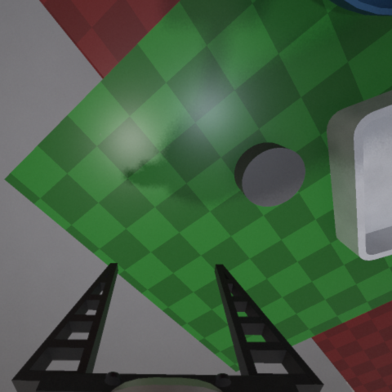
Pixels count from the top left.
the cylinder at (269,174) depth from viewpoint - 20.2 centimeters.
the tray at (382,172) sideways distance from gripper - Right 21.6 centimeters.
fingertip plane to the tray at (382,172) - 10.8 centimeters.
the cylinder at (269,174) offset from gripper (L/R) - Right 9.3 centimeters.
